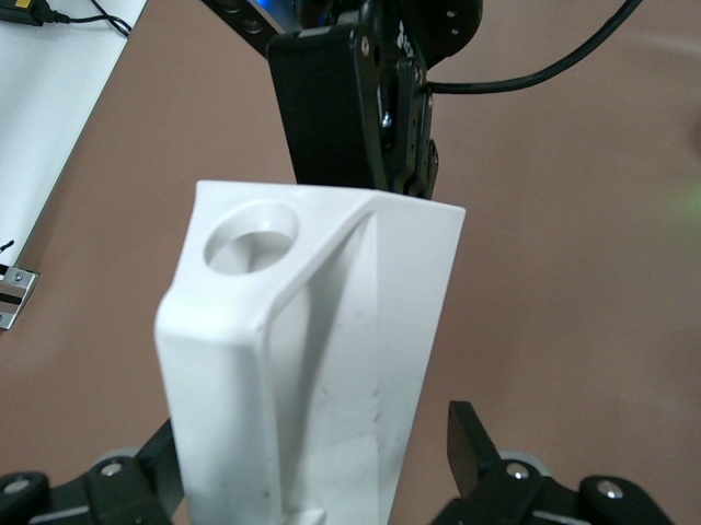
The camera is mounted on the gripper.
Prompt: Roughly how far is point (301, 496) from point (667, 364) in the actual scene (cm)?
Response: 63.2 cm.

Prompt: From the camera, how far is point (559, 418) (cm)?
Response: 55.5 cm.

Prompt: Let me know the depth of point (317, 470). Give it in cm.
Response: 13.0 cm.

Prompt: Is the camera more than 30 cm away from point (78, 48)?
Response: Yes.

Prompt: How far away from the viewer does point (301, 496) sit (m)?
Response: 0.128 m.

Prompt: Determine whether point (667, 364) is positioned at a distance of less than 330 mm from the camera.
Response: No.

